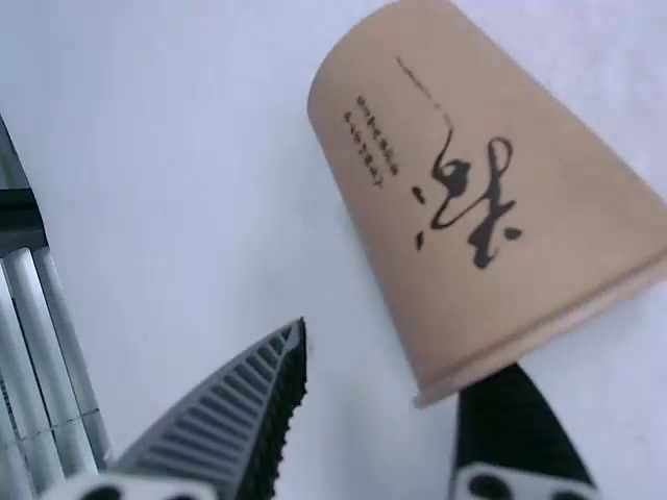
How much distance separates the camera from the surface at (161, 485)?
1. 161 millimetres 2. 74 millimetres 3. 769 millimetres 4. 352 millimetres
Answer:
2
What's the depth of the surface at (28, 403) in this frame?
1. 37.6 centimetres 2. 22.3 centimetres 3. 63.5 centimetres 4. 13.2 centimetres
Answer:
1
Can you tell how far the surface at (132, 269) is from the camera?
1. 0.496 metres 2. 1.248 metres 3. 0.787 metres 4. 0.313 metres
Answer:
4
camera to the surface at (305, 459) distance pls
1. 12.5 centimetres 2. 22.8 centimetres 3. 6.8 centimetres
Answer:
2
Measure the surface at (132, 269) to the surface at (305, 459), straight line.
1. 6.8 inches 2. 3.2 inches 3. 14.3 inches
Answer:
1
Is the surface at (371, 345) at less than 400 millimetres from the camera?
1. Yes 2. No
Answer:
1
